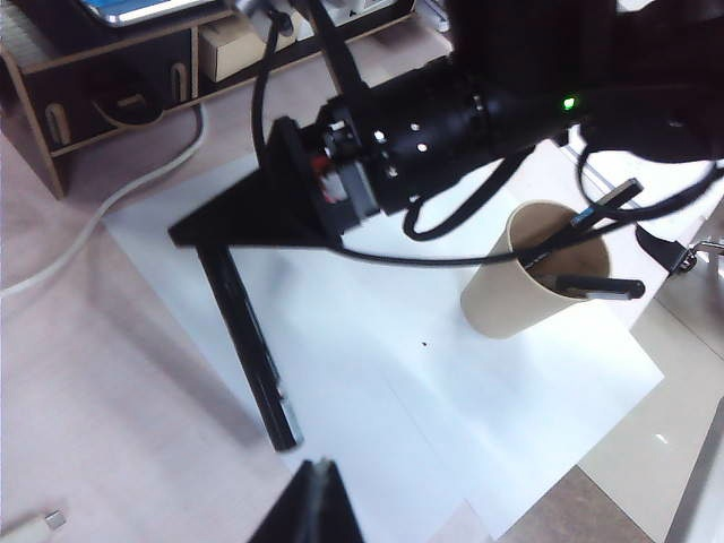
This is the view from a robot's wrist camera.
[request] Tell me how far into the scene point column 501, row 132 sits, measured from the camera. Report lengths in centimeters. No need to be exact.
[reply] 23 centimeters
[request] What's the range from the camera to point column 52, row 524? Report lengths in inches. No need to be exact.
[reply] 10 inches
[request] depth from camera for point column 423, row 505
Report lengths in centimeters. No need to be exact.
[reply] 32 centimeters
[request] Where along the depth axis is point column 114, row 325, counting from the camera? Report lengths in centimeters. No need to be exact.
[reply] 32 centimeters
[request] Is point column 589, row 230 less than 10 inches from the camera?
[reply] nope
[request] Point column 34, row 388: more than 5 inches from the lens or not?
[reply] yep
